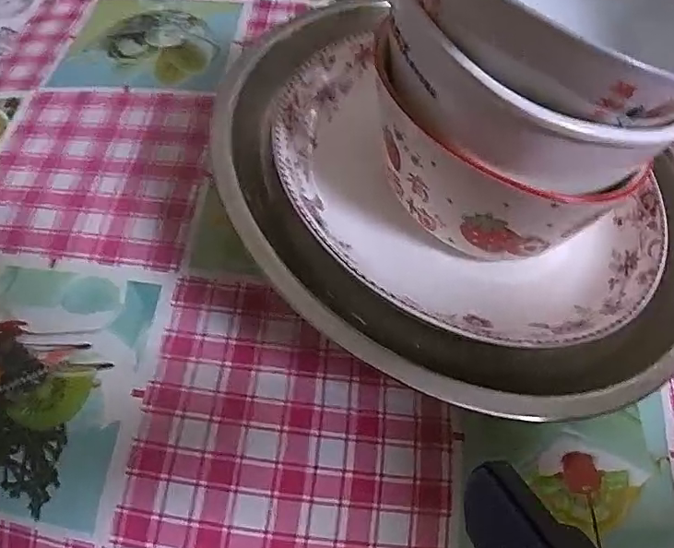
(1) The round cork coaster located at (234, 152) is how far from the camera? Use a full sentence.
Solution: No round cork coaster in view, so I can't say.
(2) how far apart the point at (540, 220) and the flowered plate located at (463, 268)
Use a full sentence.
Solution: The real-world distance between the point at (540, 220) and the flowered plate located at (463, 268) is approximately 4.6 cm.
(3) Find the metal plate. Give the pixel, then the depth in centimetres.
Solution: (282, 223), 19.3 cm
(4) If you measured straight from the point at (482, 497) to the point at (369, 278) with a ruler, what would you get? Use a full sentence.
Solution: As the crow flies, the point at (482, 497) to the point at (369, 278) is 9.3 cm.
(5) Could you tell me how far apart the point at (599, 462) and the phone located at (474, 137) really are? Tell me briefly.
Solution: I can't see the phone here.
